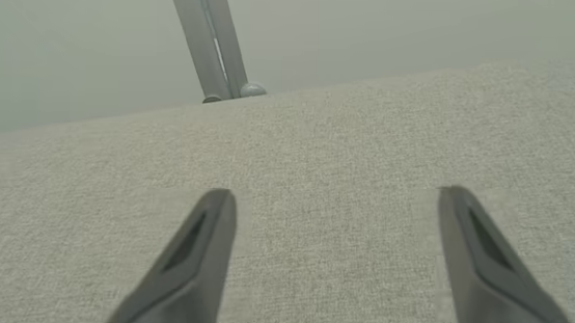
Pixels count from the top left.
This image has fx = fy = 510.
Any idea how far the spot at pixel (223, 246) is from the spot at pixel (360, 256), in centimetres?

17.5 centimetres

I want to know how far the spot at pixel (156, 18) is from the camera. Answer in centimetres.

69.1 centimetres

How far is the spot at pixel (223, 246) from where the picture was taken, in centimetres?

10.1 centimetres

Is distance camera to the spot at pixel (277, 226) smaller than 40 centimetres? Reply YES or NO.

YES

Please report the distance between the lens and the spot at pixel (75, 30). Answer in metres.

0.704 metres

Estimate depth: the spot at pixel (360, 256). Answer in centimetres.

26.5 centimetres

